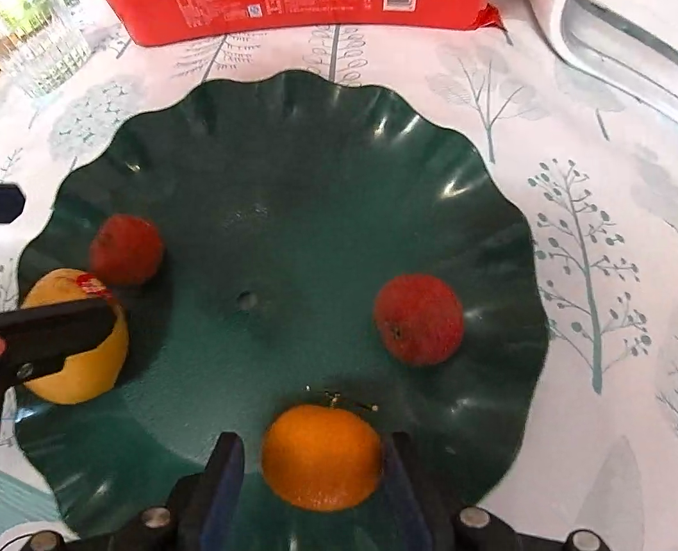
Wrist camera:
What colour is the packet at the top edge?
The packet at the top edge is red.
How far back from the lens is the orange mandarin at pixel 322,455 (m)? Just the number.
0.106
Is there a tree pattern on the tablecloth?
Yes, there is.
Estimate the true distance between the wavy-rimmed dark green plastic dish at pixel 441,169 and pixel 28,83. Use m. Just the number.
0.359
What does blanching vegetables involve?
Brief boiling, then cooling in ice water.
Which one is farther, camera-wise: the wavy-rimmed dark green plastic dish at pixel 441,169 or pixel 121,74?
pixel 121,74
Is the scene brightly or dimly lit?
The scene is fairly brightly lit, with shiny highlights on the rim.
